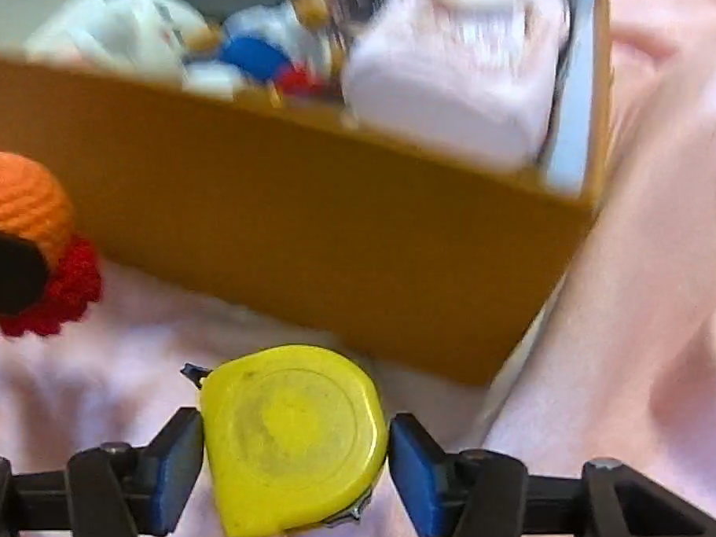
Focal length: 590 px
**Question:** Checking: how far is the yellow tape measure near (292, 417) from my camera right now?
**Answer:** Approximately 0.129 m.

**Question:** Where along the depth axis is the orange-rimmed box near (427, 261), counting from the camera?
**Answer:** Approximately 0.174 m.

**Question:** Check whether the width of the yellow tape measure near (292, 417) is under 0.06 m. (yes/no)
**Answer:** Yes.

